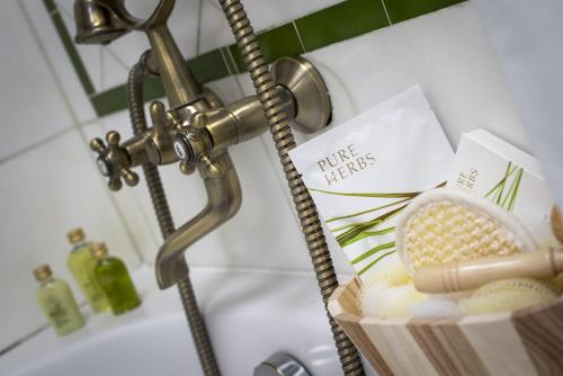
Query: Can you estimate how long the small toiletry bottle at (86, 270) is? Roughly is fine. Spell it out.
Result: four inches
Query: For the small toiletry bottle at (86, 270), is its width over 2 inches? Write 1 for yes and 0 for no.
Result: 0
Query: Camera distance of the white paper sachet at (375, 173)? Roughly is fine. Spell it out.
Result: thirty inches
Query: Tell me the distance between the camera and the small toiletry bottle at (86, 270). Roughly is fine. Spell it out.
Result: forty-four inches
